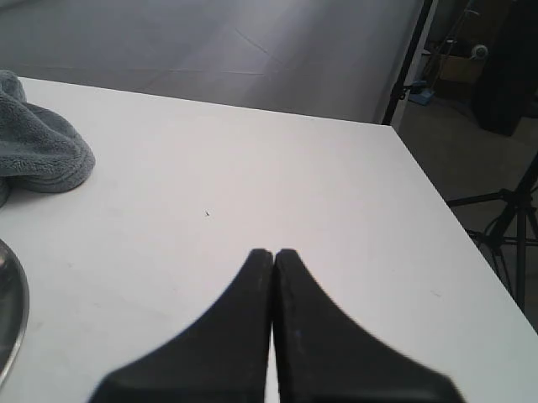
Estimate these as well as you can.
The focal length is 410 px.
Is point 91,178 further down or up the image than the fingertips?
up

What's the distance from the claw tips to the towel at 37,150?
around 36.9 cm

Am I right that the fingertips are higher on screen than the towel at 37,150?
no

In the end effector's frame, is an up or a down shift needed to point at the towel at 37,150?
down

